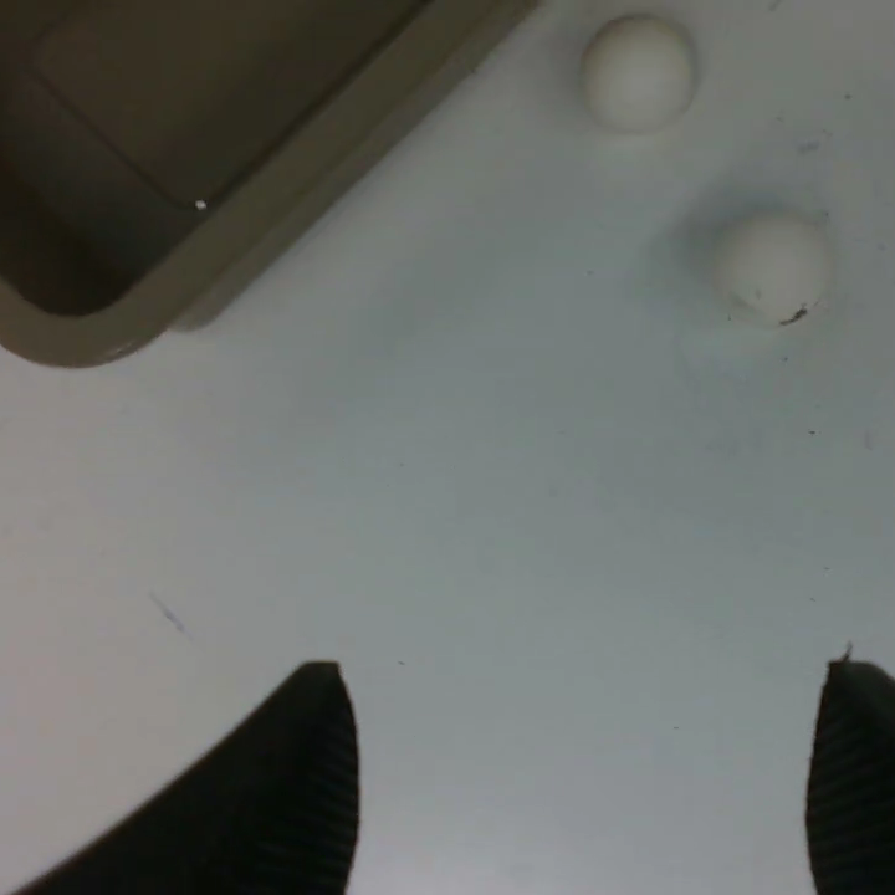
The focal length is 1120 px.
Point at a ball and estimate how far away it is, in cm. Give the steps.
Position in the image: (639, 85)
Endpoints: (581, 78), (694, 71)
Apparent size = √((694 − 581)² + (78 − 71)²) = 113 px
True size ≈ 4.0 cm
Distance from the camera = focal length × true size / apparent size = 1120 × 4.0 / 113 = 39.6 cm
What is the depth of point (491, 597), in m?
0.388
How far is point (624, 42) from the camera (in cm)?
38.9
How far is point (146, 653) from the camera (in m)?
0.387
